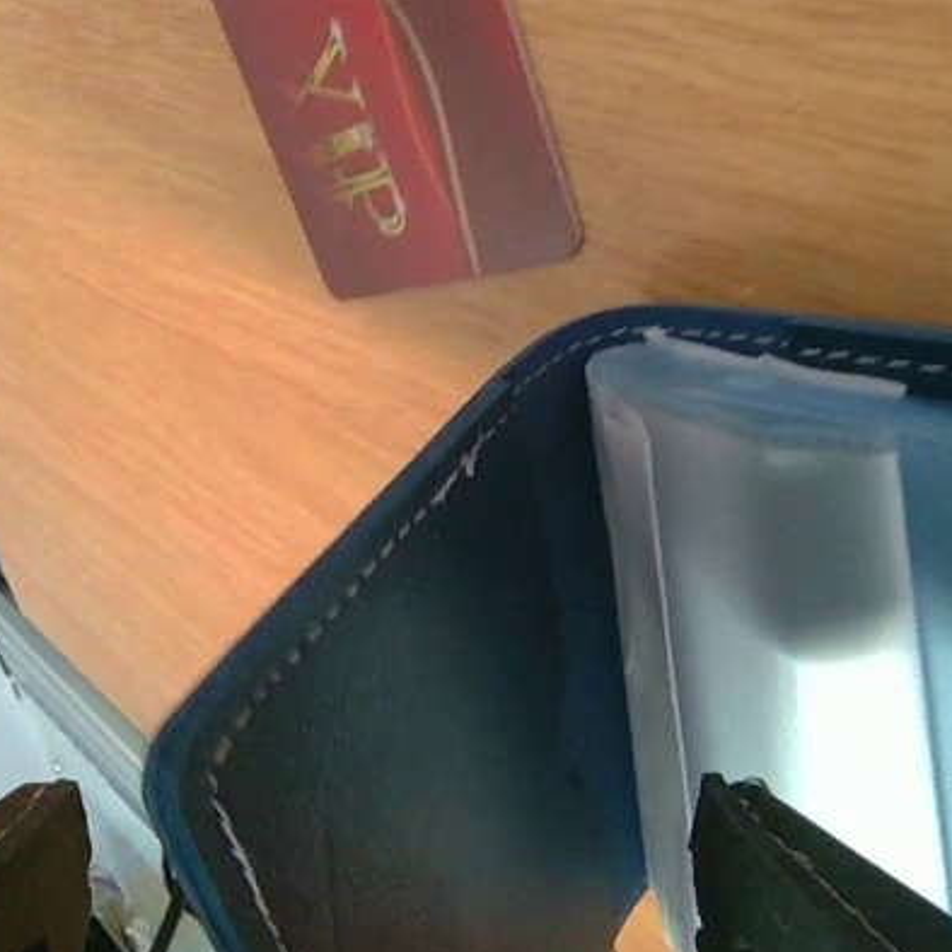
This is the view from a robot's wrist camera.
so is the red VIP card at (373, 35) within 23 cm of the fingertips in a straight line or what? Reply YES or NO. Answer: YES
Please state whether the red VIP card at (373, 35) is down or up from the card holder at (395, 796) in the image frame. Answer: up
